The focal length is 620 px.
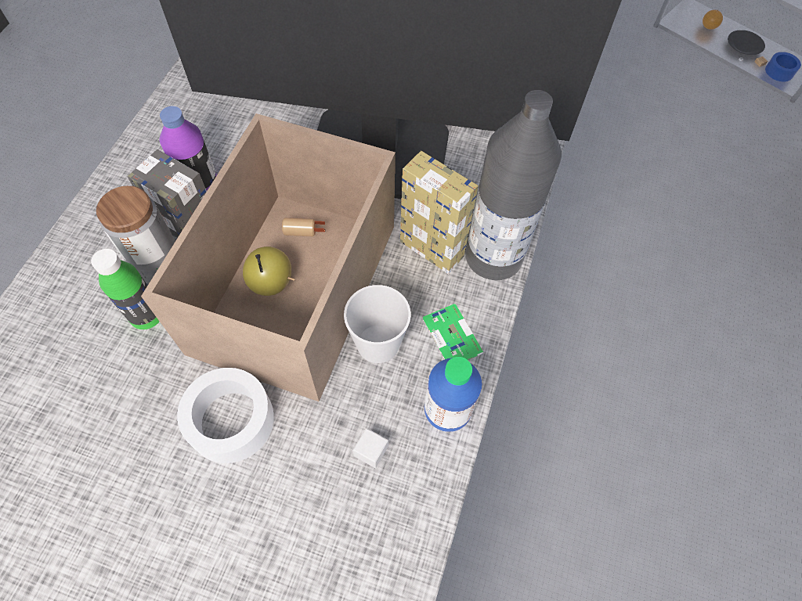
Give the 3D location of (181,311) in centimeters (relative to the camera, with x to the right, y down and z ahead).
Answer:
(-24.8, 1.2, 69.4)

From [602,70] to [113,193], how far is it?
6.699ft

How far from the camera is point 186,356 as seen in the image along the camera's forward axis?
0.846 metres

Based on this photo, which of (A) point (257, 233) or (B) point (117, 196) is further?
(A) point (257, 233)

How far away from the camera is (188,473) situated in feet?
2.531

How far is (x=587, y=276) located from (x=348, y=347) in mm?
1233

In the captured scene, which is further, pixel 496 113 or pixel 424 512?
pixel 496 113

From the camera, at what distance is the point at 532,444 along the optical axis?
5.398 feet

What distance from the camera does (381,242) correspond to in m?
0.899

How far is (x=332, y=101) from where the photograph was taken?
92.7cm

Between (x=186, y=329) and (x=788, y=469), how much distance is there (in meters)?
1.612

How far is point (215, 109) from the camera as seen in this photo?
1064 mm

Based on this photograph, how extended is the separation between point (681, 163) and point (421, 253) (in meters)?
1.572

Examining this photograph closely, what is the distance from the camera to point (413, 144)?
1023 mm

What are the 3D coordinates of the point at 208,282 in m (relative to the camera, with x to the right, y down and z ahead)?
(-0.260, -0.024, 0.831)

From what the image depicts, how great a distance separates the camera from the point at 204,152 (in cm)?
91.7
